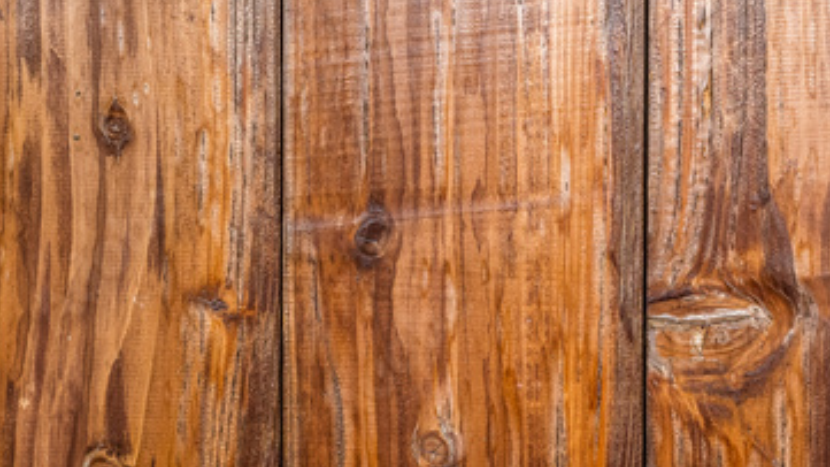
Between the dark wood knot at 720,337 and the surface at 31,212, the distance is 27.9 cm.
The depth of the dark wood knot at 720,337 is 37.0 cm.
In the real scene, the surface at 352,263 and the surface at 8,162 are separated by 14.6 cm, point to point.
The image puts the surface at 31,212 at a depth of 38.1 cm.
